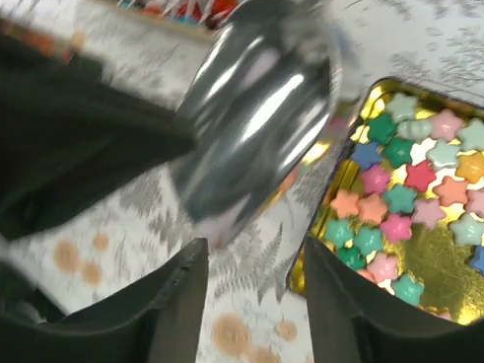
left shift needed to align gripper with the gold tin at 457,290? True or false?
False
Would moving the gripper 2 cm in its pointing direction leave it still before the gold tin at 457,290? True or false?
True
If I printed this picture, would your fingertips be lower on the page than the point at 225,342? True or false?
False
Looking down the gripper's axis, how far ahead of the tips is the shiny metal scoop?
Roughly 3 cm
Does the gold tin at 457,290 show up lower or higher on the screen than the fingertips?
Lower
